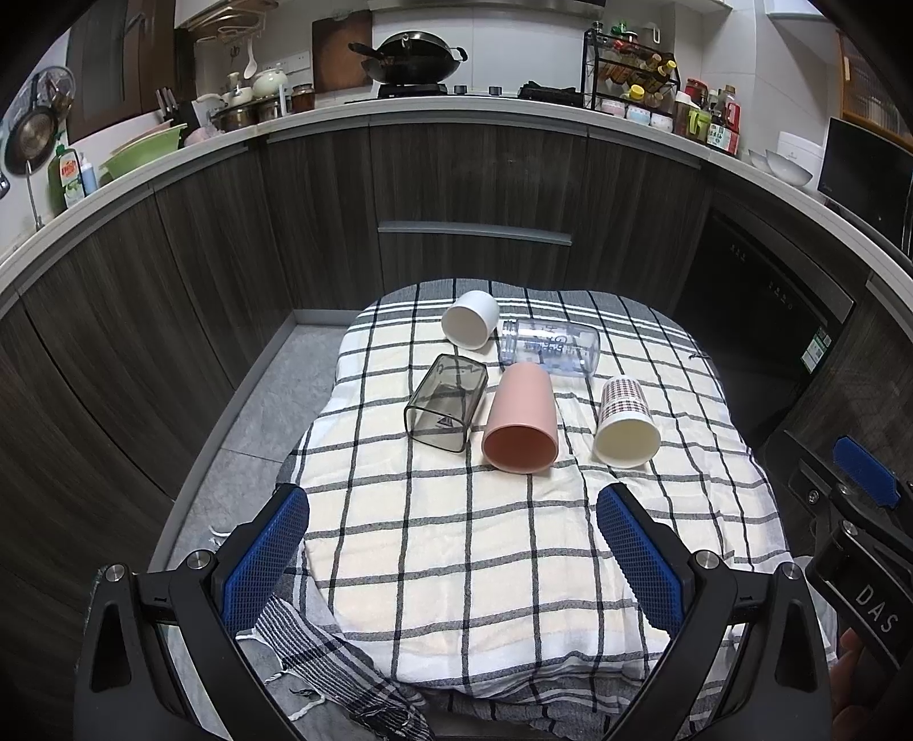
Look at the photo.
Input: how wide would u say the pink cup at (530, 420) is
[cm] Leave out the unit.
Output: 6.5
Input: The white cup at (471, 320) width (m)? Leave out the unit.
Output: 0.064
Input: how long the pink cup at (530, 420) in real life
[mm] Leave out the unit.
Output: 117
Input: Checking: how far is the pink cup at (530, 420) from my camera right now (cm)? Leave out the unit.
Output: 30.4
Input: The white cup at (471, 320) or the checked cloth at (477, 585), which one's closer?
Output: checked cloth
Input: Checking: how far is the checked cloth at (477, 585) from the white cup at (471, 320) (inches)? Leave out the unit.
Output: 12.3
